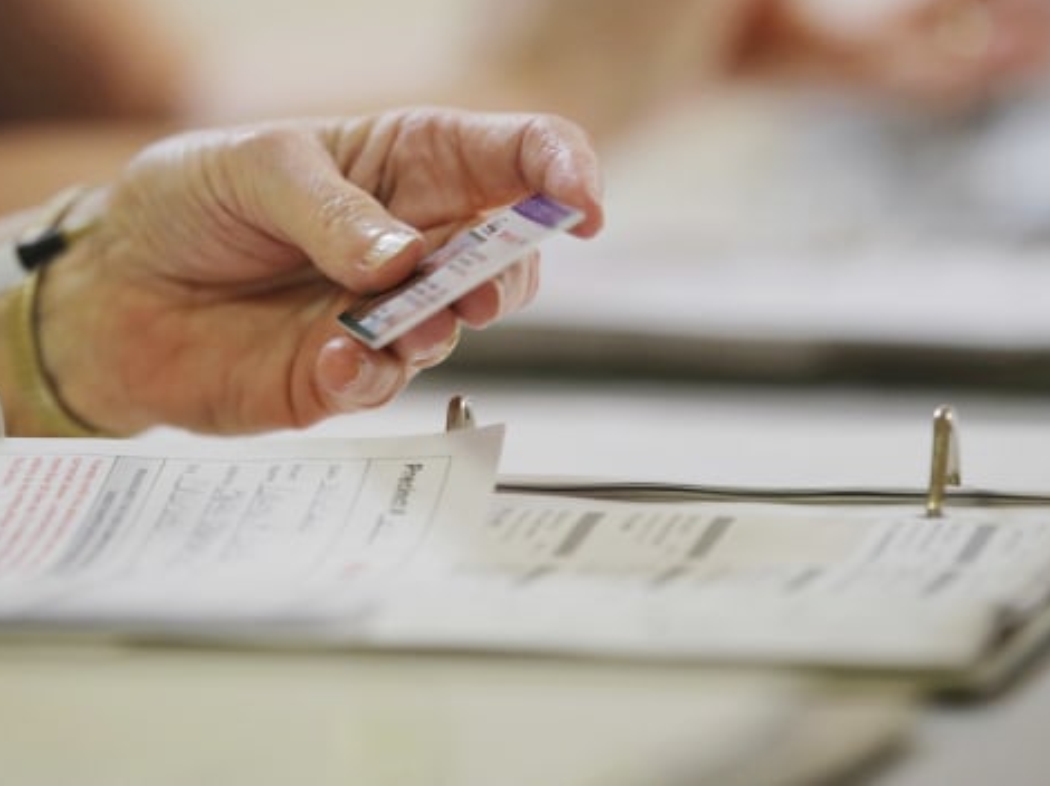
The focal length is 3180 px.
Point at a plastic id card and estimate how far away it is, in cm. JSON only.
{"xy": [459, 269], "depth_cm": 70.0}
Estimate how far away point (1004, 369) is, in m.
1.03
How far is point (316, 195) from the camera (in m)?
0.73
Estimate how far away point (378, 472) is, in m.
0.72
